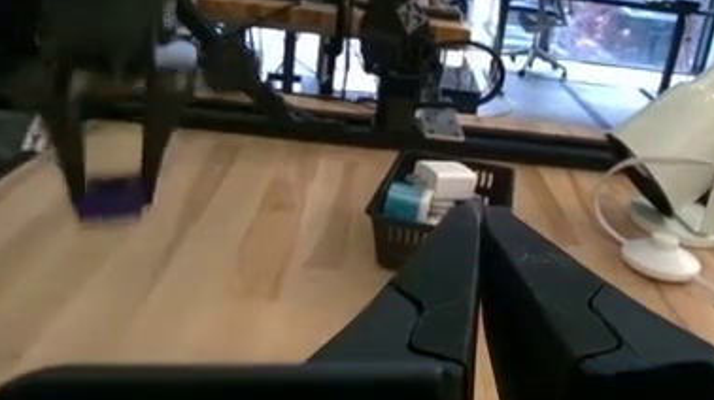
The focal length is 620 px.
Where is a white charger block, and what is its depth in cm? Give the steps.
Pixel: (444, 176)
Opposite edges: (416, 181), (476, 181)
Apparent size = 476 - 416 = 60 px
Physical size ≈ 5.5 cm
Distance from the camera = focal length * physical size / apparent size = 620 * 5.5 / 60 = 56.8 cm
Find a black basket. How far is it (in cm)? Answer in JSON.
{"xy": [399, 234], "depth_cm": 48.7}
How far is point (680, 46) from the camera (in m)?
4.167
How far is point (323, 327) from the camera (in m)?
0.416
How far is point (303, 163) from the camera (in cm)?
68.3
